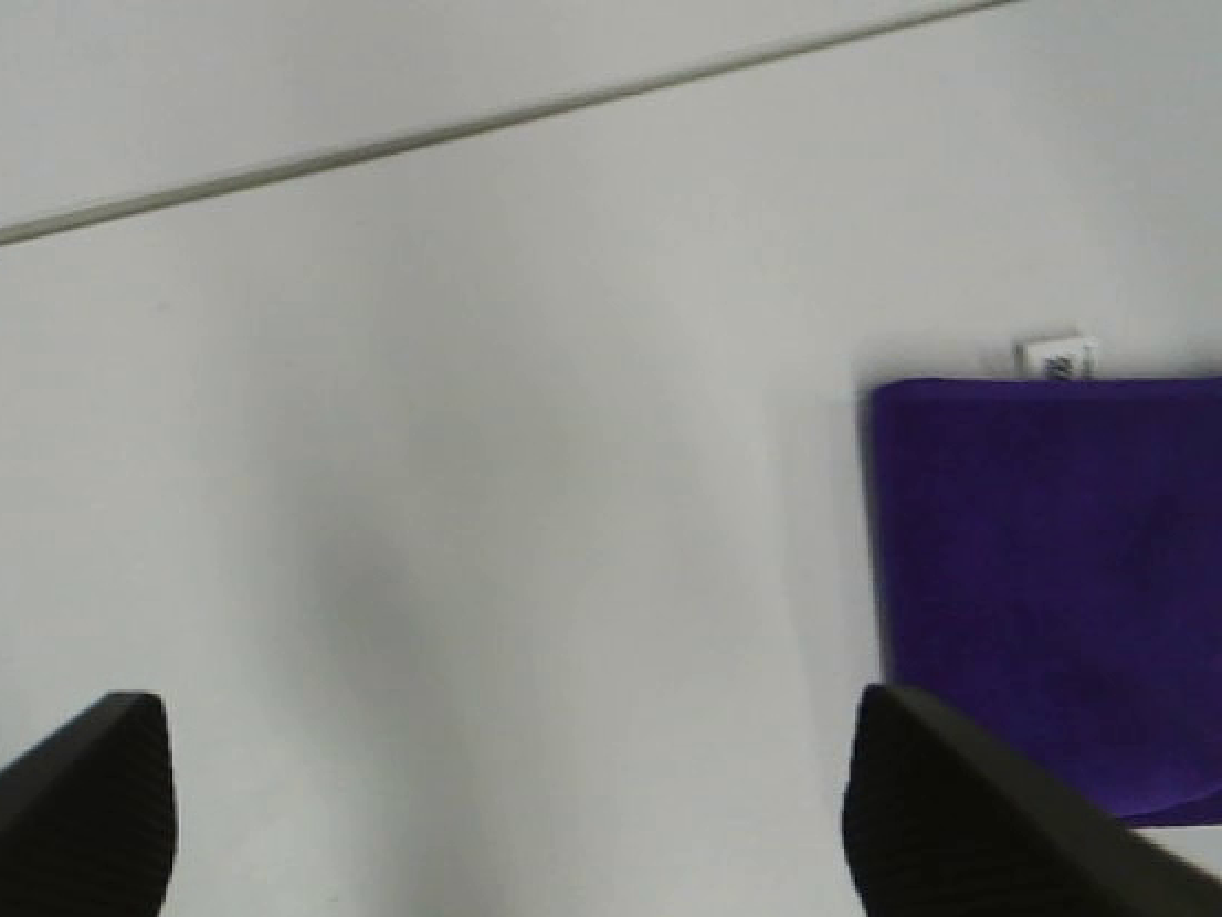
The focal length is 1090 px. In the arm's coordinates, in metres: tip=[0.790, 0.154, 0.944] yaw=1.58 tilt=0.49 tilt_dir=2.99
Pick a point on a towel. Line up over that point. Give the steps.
Towel: pixel (1046, 575)
Spot straight below the gripper: (429, 662)
Error right in the picture ≈ 0.200 m
Error up in the picture ≈ 0.032 m
Picture right, in the arm's axes = (cos(yaw), sin(yaw)) = (cos(1.58), sin(1.58)) = (-0.009, 1.000)
Picture up, in the arm's axes = (-sin(yaw), cos(yaw)) = (-1.000, -0.009)
Move = error right * picture right + error up * picture up = 0.200 * (-0.009, 1.000) + 0.032 * (-1.000, -0.009) = (-0.034, 0.200) m
Goal = tip + move = (0.790, 0.154) + (-0.034, 0.200) = (0.756, 0.354) m
Distance to move = sqrt((-0.034)^2 + 0.200^2) = 0.203 m
Lined up to begin with (within 0.02 m)? 0.203 >= 0.02, so no
